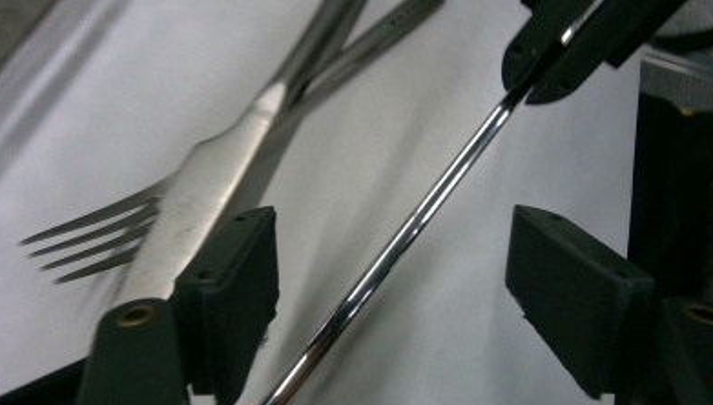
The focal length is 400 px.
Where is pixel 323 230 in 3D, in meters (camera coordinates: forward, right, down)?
(0.140, -0.012, 0.010)

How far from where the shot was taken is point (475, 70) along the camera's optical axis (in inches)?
6.82

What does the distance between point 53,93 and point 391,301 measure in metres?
0.150

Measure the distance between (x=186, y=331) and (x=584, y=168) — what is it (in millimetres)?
157

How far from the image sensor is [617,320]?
0.061 m

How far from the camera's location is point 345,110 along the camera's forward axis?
160 mm

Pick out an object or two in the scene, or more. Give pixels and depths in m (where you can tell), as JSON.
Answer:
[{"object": "fork", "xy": [123, 212], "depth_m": 0.136}, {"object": "thin rod", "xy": [405, 232]}]

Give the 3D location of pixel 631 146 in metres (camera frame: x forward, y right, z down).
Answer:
(0.165, 0.117, -0.024)

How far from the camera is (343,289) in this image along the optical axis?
133mm

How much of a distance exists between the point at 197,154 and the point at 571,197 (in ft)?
0.459

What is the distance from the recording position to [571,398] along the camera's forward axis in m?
0.126

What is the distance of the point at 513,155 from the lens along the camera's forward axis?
0.519 ft

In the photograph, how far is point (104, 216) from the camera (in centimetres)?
13.6

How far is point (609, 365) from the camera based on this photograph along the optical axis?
0.063 metres

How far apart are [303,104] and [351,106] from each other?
0.019 m

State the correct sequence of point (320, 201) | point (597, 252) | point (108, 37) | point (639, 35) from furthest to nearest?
1. point (108, 37)
2. point (320, 201)
3. point (639, 35)
4. point (597, 252)

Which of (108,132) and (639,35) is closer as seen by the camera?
(639,35)

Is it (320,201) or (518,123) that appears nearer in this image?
(320,201)
